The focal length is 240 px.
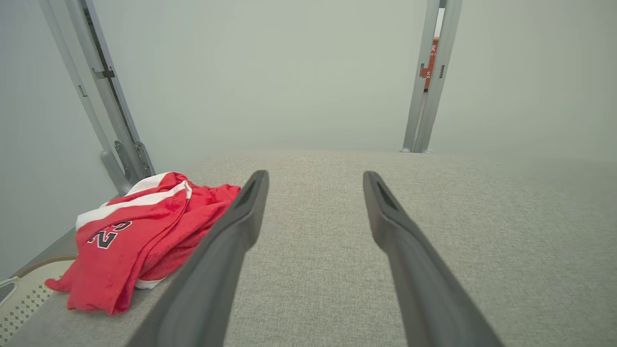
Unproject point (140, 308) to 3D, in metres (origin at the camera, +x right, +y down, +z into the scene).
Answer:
(-0.158, 0.136, 0.215)

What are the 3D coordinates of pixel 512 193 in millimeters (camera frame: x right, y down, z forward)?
(296, 41, 330)

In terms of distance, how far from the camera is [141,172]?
946mm

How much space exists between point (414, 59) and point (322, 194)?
20.93 inches

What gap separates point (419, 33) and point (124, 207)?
2.422ft

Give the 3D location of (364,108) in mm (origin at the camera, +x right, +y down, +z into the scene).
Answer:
(177, -179, 733)

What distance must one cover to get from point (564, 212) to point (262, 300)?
392mm

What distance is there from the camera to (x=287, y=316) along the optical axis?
0.667 feet

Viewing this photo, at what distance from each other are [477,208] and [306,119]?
1.845 ft

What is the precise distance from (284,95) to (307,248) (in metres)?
0.583

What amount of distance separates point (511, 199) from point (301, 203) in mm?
293

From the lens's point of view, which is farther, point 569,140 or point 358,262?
point 569,140

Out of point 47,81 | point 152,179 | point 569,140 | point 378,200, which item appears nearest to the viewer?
point 378,200

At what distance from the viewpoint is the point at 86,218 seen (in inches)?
10.90

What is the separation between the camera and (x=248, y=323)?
7.90 inches

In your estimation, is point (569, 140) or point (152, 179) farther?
point (569, 140)

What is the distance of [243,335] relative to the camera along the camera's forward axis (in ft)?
0.631

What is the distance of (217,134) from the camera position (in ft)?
2.773

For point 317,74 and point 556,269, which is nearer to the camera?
point 556,269

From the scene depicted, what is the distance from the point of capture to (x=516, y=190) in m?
0.337

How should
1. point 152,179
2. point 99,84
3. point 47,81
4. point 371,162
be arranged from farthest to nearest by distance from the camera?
point 99,84 → point 47,81 → point 371,162 → point 152,179

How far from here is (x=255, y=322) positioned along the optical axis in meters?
0.201

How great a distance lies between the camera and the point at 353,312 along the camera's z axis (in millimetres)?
203
